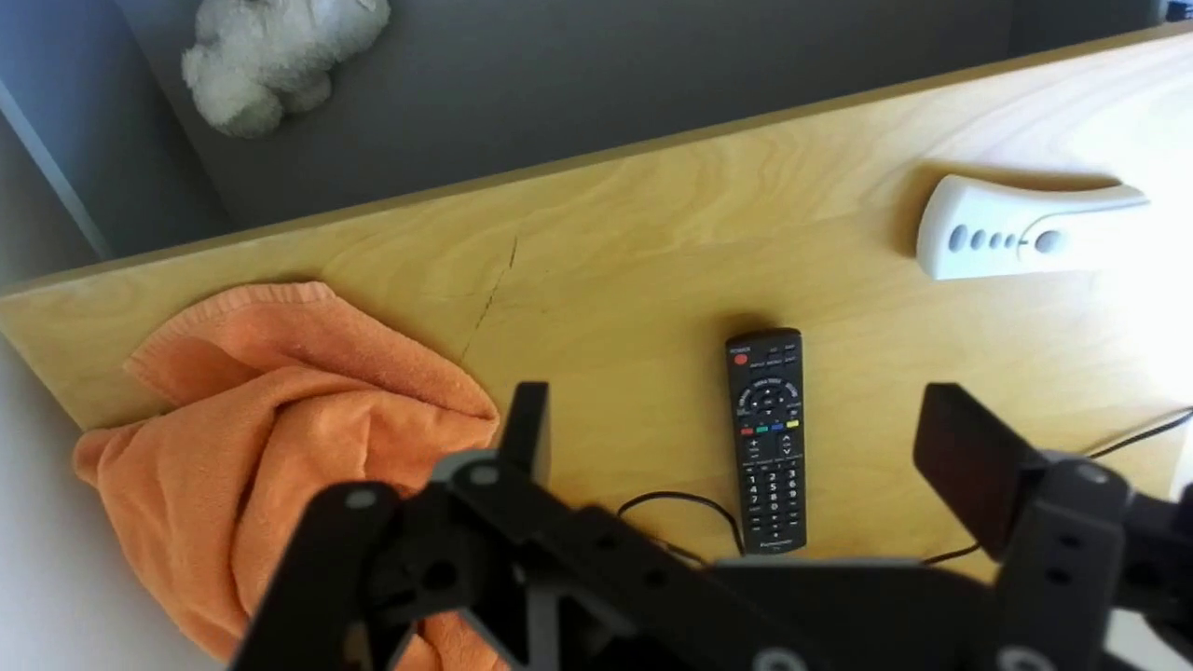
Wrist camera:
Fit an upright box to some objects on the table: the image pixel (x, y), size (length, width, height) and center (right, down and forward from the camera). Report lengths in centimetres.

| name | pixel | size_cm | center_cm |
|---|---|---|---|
| white remote control | [969, 227] | [12.4, 5.6, 3.6] | [25.6, -6.5, 40.8] |

